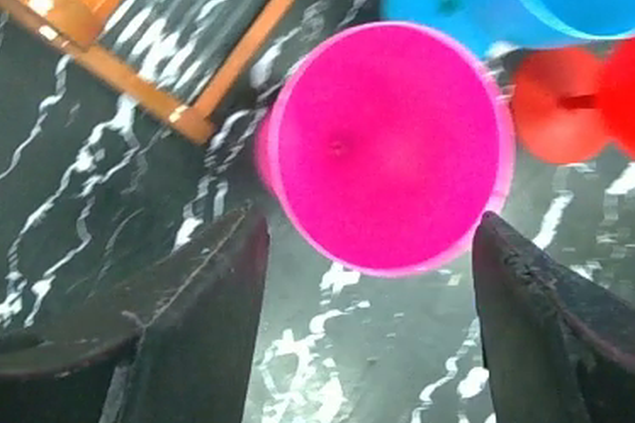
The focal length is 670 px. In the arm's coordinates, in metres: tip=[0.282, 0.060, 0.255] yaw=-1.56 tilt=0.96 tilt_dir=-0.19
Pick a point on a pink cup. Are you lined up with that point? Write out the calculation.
Pink cup: pixel (408, 194)
Spot straight below the gripper: (309, 211)
Error right in the picture: about 0.043 m
Error up in the picture: about 0.006 m
Picture right, in the arm's axes = (cos(yaw), sin(yaw)) = (cos(-1.56), sin(-1.56)) = (0.011, -1.000)
Picture up, in the arm's axes = (-sin(yaw), cos(yaw)) = (1.000, 0.011)
Move = error right * picture right + error up * picture up = 0.043 * (0.011, -1.000) + 0.006 * (1.000, 0.011) = (0.006, -0.043) m
Goal = tip + move = (0.282, 0.060) + (0.006, -0.043) = (0.288, 0.017) m
Distance to move = sqrt(0.006^2 + (-0.043)^2) = 0.043 m
Lined up (within 0.02 m)? 0.043 >= 0.02, so no
